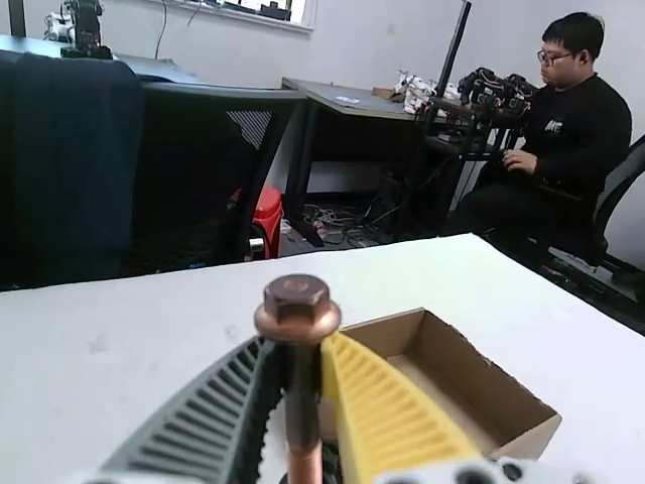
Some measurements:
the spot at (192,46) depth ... 223.6 centimetres
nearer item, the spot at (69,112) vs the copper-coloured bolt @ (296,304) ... the copper-coloured bolt @ (296,304)
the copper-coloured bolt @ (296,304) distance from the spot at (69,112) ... 52.7 centimetres
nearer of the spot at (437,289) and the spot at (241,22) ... the spot at (437,289)
